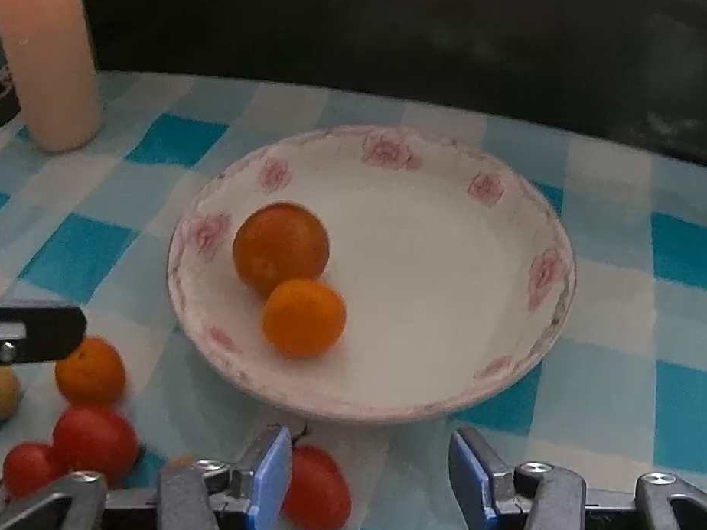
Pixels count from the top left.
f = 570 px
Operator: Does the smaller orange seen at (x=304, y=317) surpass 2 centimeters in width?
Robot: yes
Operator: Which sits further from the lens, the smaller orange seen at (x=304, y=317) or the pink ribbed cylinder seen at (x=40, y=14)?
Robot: Looks like the pink ribbed cylinder.
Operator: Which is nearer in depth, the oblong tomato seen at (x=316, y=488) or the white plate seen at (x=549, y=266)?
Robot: The oblong tomato is closest.
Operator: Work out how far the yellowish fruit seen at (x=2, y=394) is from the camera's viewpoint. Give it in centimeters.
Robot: The camera is 20.6 centimeters from the yellowish fruit seen at (x=2, y=394).
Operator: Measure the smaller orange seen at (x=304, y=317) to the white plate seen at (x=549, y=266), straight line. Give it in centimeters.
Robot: About 10.9 centimeters, straight-line.
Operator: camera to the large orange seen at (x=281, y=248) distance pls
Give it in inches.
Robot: Looks like 9.1 inches.
